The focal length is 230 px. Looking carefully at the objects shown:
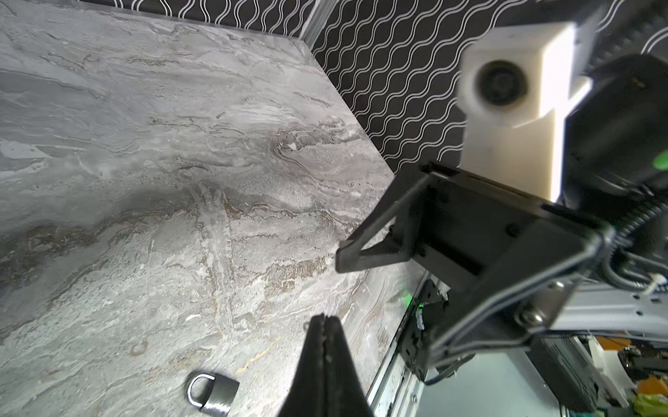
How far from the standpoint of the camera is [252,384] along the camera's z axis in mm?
279

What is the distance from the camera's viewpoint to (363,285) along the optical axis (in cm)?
44.2

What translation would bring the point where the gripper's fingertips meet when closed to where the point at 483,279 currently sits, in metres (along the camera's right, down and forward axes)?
(0.066, -0.018, 0.004)

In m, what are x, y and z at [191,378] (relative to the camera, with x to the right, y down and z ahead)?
(-0.146, 0.184, 0.250)

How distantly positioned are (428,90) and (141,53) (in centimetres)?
61.1

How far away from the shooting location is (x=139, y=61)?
37.5 cm

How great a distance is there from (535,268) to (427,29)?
0.64m

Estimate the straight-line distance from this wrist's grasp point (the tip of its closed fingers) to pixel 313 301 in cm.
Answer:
29.7

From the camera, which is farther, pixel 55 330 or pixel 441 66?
pixel 441 66

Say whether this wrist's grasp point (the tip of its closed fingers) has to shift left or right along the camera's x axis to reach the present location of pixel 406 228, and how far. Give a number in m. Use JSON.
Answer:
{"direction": "right", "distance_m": 0.055}

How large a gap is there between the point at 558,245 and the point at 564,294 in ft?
0.08

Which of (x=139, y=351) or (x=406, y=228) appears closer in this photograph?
(x=406, y=228)

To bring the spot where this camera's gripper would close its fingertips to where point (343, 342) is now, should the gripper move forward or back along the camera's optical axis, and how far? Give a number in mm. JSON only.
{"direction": "back", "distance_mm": 18}

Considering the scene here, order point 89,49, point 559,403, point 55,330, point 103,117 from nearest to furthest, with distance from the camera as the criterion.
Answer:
point 55,330 < point 103,117 < point 89,49 < point 559,403

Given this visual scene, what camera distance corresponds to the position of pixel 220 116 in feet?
1.38

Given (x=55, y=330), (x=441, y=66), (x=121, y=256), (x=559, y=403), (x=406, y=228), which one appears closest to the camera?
(x=406, y=228)

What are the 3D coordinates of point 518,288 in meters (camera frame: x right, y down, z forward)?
(0.077, 0.035, 0.094)

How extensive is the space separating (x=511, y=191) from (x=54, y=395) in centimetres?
37.6

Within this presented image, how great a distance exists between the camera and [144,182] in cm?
30.5

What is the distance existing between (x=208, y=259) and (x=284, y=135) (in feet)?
0.92

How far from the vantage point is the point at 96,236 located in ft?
0.84

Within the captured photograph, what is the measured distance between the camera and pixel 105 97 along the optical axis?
0.32 metres

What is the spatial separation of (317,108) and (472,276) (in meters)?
0.54

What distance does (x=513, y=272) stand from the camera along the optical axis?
0.10 meters

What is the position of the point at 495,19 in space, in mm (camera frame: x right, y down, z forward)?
(350, -341, 487)

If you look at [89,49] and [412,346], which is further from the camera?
[412,346]

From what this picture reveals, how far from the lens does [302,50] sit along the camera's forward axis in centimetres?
69.9
